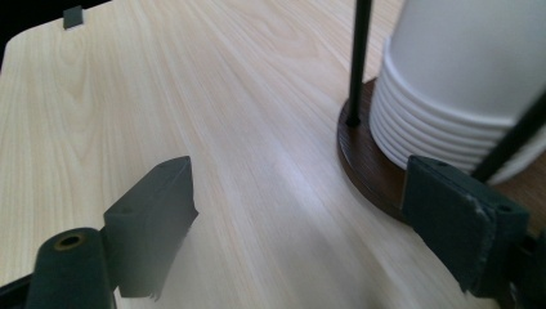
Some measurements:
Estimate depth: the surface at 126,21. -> around 28.6 centimeters
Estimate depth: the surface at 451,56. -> around 9.3 centimeters
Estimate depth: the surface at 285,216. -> around 14.3 centimeters
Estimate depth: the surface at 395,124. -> around 12.5 centimeters
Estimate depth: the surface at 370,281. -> around 12.1 centimeters
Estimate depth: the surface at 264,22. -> around 25.1 centimeters
